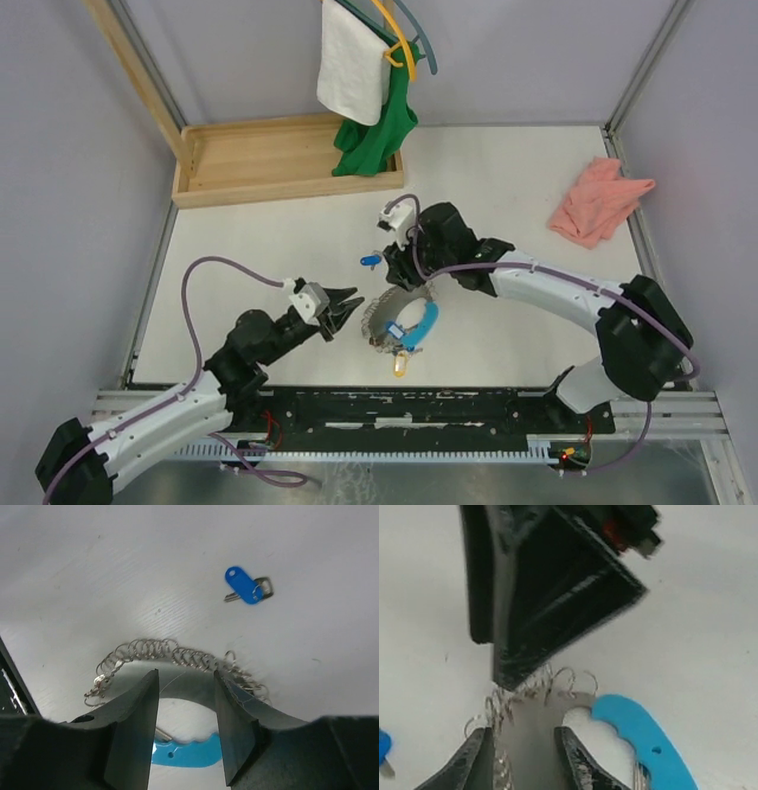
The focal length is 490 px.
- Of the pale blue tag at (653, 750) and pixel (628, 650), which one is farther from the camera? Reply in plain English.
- The more distant is pixel (628, 650).
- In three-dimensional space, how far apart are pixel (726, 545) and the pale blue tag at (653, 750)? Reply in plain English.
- roughly 26.5 cm
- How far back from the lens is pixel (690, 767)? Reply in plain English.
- The depth is 32.7 cm.
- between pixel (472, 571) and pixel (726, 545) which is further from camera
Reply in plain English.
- Pixel (726, 545) is deeper.
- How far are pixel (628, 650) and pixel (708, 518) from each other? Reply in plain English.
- About 22.6 cm, straight-line.
